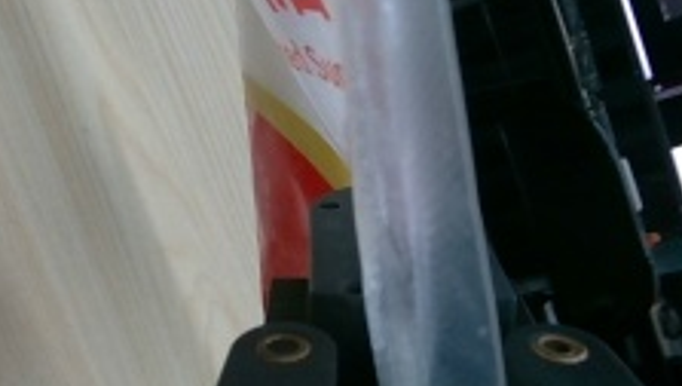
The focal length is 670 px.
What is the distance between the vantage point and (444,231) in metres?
0.07

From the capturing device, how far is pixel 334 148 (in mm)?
127

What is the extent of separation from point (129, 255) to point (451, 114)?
0.591 ft

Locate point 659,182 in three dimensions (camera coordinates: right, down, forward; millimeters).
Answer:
(763, -25, 1612)

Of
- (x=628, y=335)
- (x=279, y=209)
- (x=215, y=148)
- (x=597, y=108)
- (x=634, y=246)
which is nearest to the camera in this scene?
(x=279, y=209)

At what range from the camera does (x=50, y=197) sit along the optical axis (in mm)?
202

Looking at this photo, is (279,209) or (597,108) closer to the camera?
(279,209)

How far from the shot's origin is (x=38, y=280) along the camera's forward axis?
0.620 ft

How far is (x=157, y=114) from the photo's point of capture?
0.26m

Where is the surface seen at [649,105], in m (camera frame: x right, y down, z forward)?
(0.726, -0.205, 1.581)

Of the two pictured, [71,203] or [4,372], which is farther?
[71,203]

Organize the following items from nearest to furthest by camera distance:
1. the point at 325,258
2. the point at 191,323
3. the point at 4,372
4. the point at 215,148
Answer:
the point at 325,258 → the point at 4,372 → the point at 191,323 → the point at 215,148

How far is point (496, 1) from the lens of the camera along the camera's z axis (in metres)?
1.65

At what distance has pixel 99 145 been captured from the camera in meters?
0.23

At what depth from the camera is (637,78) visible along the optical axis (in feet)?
5.18

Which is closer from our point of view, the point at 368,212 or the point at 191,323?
the point at 368,212

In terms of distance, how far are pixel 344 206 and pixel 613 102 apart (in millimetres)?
1651

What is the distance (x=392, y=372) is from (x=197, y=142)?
0.22 m

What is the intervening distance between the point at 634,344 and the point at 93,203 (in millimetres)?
1227

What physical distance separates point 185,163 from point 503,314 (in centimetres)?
20.9

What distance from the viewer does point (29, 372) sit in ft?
0.58

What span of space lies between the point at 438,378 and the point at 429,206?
1.8 cm

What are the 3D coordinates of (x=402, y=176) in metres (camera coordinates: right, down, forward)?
(0.006, -0.002, 0.070)
